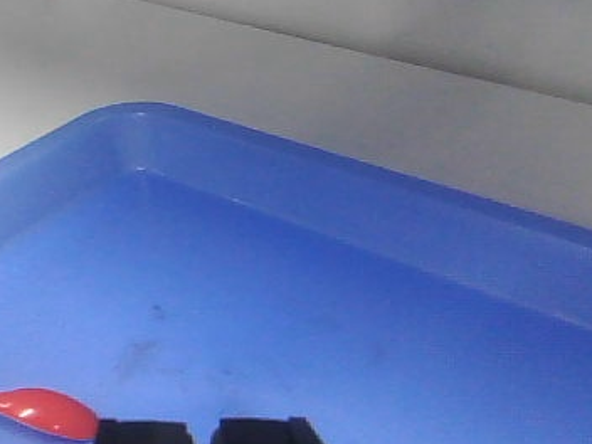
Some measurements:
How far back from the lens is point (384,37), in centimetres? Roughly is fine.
57 cm.
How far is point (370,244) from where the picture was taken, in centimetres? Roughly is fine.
38 cm.
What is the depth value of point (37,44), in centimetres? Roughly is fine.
60 cm.
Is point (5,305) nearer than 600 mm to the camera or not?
Yes.
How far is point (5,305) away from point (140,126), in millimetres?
129 mm.
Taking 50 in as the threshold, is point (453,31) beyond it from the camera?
No.
